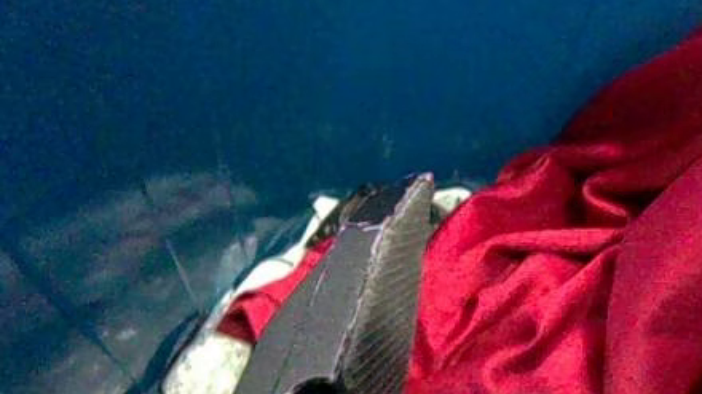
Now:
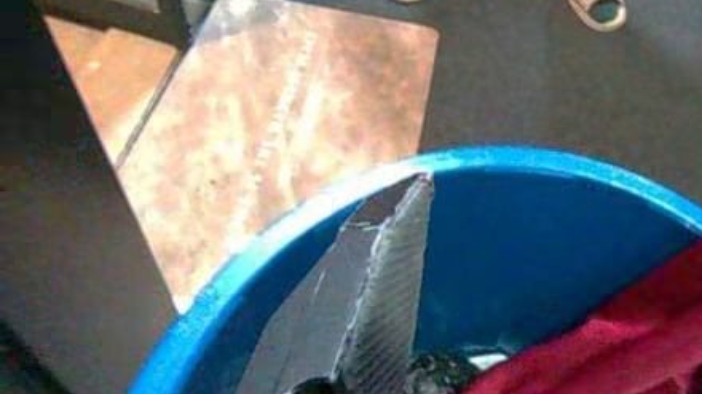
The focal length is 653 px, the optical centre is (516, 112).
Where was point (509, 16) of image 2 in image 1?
out of view
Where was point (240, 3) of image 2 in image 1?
out of view
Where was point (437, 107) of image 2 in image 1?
hidden
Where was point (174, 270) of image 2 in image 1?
hidden
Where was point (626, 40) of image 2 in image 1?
out of view
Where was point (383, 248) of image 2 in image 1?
on the gripper
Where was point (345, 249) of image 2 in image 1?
on the gripper
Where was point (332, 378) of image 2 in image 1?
on the gripper
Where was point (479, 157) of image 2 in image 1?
out of view
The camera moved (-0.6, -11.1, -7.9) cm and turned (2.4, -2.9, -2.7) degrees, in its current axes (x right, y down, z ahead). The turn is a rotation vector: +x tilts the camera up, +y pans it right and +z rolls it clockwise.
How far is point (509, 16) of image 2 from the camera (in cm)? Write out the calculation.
In image 1: out of view, so can't triangulate
Depth by eye ≈ 116.0 cm
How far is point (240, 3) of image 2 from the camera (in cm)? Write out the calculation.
In image 1: out of view, so can't triangulate
Depth by eye ≈ 104.3 cm
